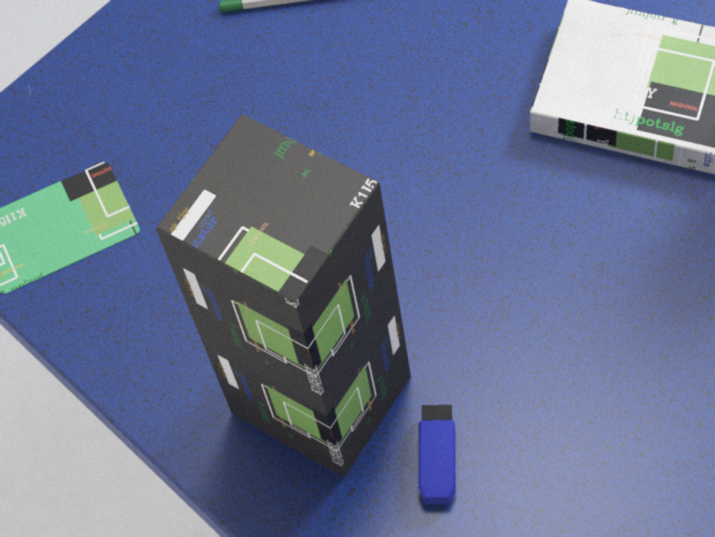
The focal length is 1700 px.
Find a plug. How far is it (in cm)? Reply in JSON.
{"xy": [436, 455], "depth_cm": 87.3}
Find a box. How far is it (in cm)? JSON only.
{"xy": [291, 291], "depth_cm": 70.8}
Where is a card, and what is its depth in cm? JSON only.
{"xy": [62, 226], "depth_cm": 97.5}
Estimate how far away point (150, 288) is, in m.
0.95
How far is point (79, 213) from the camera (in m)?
0.98
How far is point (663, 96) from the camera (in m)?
0.95
